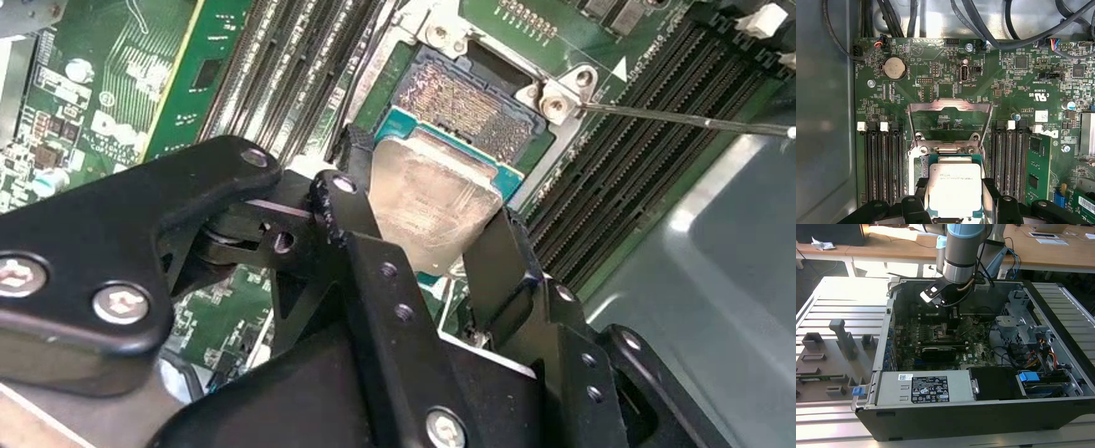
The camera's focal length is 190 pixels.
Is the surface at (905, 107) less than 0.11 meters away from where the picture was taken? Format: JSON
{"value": false}
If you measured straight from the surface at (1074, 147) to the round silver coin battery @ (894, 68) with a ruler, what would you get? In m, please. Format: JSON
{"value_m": 0.196}
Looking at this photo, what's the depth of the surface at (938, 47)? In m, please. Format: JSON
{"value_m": 0.179}
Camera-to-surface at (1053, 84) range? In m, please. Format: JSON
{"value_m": 0.183}
